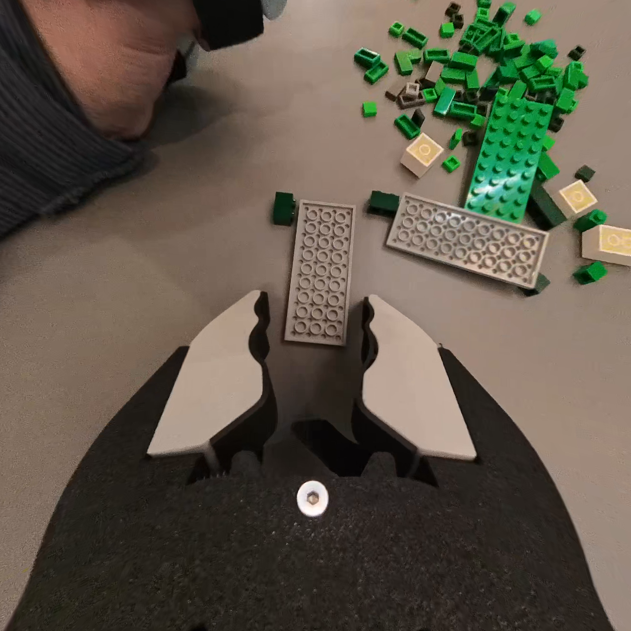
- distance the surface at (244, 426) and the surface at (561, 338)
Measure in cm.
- 17.4cm
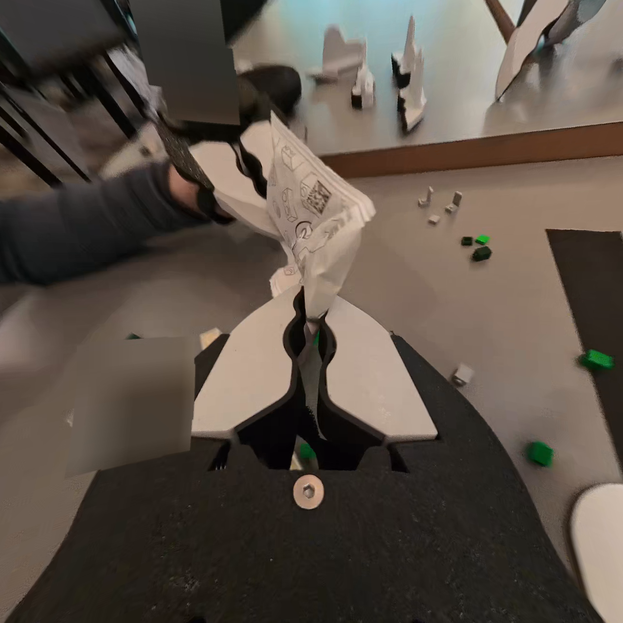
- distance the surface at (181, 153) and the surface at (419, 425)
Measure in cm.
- 21.3cm
